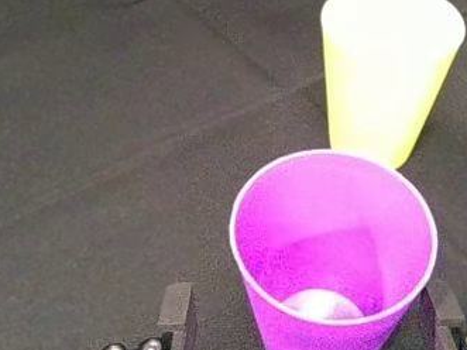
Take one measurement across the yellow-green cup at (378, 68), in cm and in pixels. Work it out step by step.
Actual size ≈ 5.5 cm
Edges: (323, 51), (441, 88)
Size in pixels = √((441 − 323)² + (88 − 51)²) = 124 px
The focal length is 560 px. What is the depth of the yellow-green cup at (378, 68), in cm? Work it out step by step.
Distance from the camera = focal length × actual size ÷ size in pixels = 560 × 5.5 ÷ 124 = 24.8 cm
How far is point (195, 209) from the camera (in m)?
0.275
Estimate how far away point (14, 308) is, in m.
0.238
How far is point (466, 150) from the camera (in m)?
0.304
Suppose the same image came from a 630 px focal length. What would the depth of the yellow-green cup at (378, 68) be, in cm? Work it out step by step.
Distance from the camera = focal length × actual size ÷ size in pixels = 630 × 5.5 ÷ 124 = 27.9 cm
